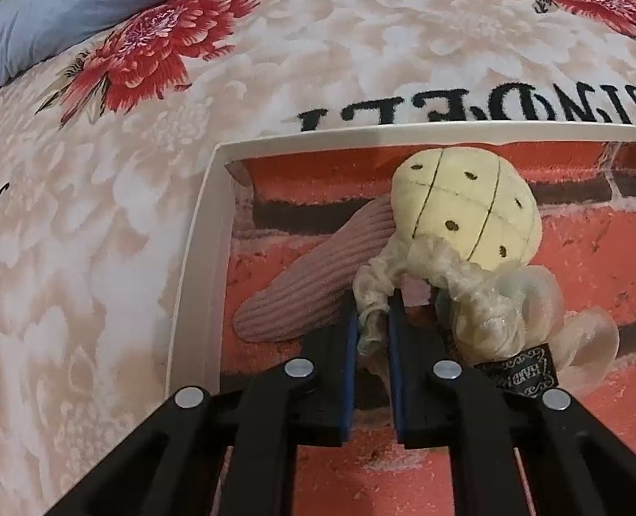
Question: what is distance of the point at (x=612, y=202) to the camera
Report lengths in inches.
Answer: 5.4 inches.

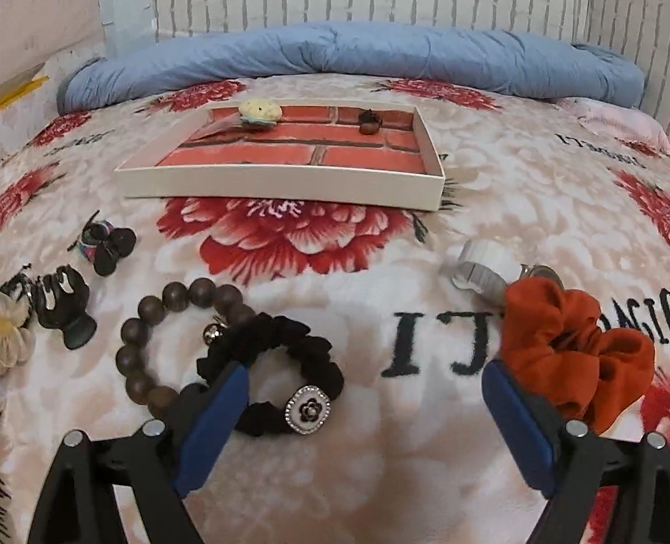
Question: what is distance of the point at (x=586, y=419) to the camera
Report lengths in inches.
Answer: 4.1 inches.

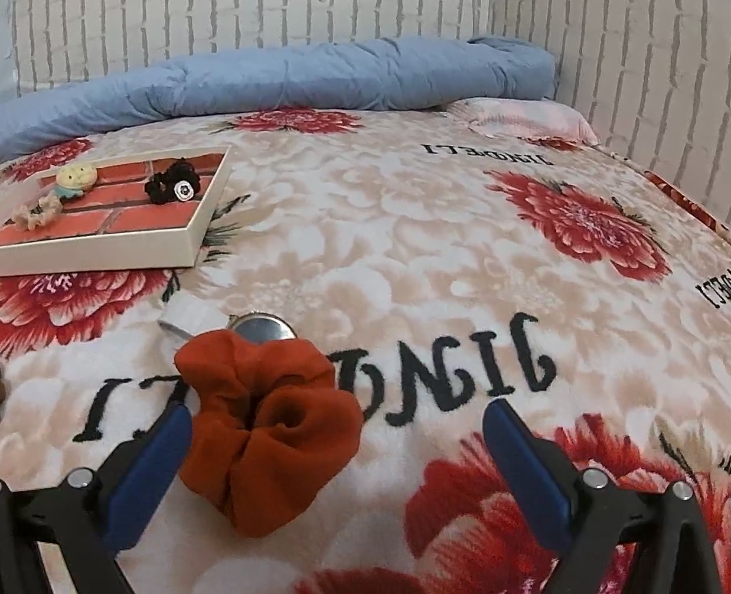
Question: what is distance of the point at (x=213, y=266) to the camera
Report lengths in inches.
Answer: 10.6 inches.

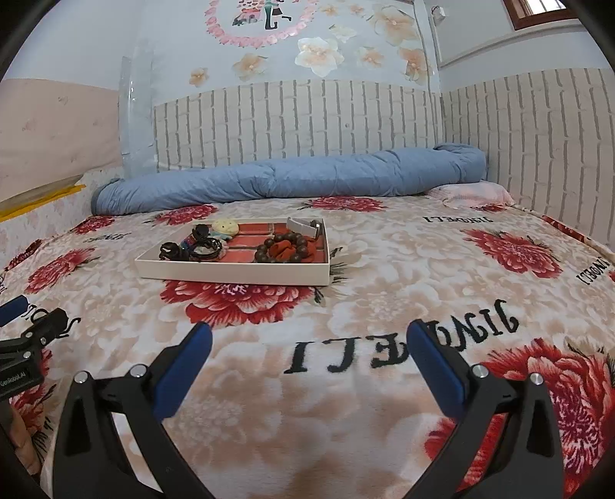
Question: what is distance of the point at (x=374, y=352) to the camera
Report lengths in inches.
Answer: 8.1 inches.

